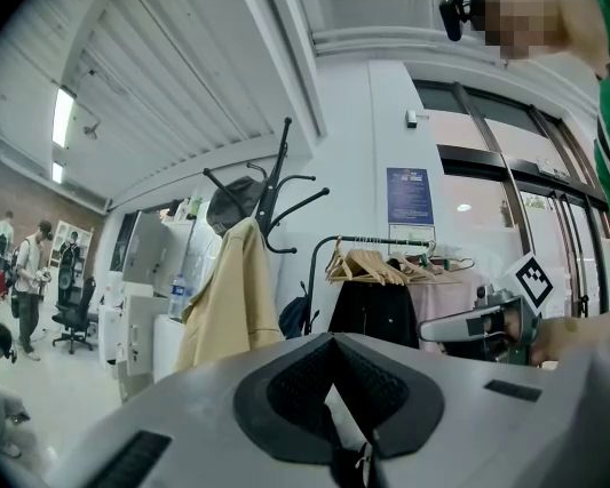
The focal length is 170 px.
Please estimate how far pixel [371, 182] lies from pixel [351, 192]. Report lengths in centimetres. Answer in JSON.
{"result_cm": 16.3}
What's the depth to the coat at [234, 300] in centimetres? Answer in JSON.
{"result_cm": 26.0}
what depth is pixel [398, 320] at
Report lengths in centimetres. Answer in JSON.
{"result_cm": 57.2}
